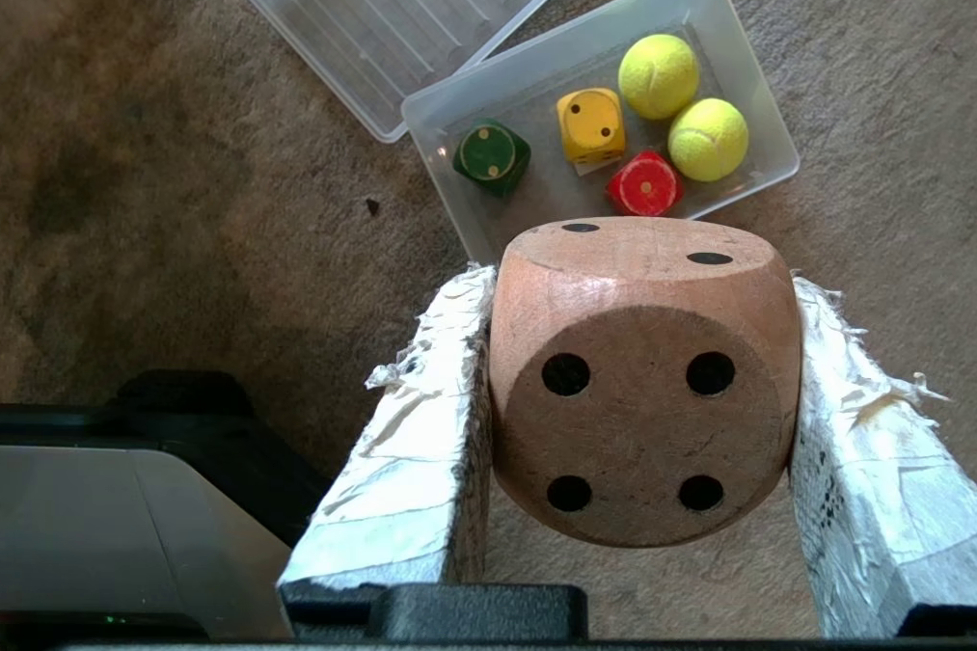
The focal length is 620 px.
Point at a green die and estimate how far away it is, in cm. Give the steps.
Position in the image: (494, 152)
Edges: (464, 138), (521, 175)
Size in pixels = sqrt((521 - 464)^2 + (175 - 138)^2) = 68 px
Physical size: about 5.5 cm
Distance = focal length * physical size / size in pixels = 620 * 5.5 / 68 = 50.1 cm
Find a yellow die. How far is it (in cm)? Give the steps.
Position in the image: (588, 109)
Edges: (585, 90), (597, 161)
Size in pixels = sqrt((597 - 585)^2 + (161 - 90)^2) = 72 px
Physical size: about 5.7 cm
Distance = focal length * physical size / size in pixels = 620 * 5.7 / 72 = 49.1 cm
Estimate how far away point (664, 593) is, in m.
0.586
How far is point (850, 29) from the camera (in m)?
0.549
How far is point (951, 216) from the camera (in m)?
0.561
